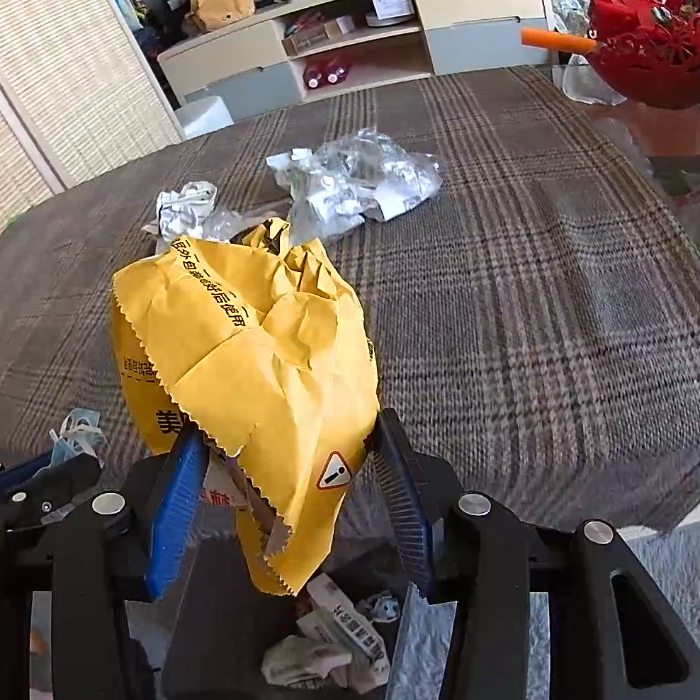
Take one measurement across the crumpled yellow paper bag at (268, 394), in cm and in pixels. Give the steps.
True span ≈ 8.5 cm
Endpoints: (165, 250), (344, 499)
Apparent span = √((344 - 165)² + (499 - 250)²) = 307 px
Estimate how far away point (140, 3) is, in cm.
159.2
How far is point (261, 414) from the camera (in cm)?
10.0
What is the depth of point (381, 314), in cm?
26.1
